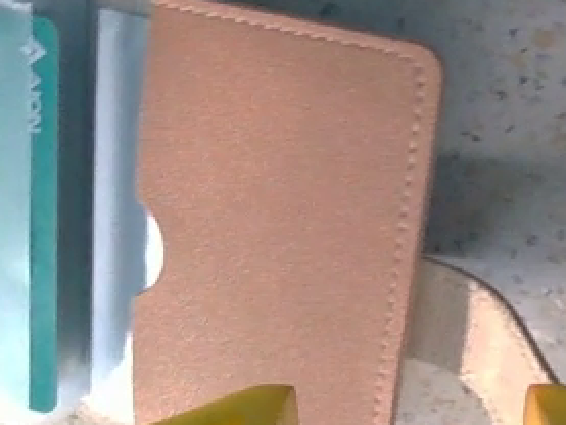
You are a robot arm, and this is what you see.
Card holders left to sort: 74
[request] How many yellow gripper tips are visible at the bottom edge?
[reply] Two yellow gripper tips are visible.
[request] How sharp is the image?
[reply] Slightly soft and grainy
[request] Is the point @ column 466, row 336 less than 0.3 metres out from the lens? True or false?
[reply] True
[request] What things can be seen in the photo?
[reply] Tan stitched card holder, clear plastic sleeve, green-edged card, strap, speckled surface, yellow gripper tips
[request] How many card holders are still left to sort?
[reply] 74 card holders
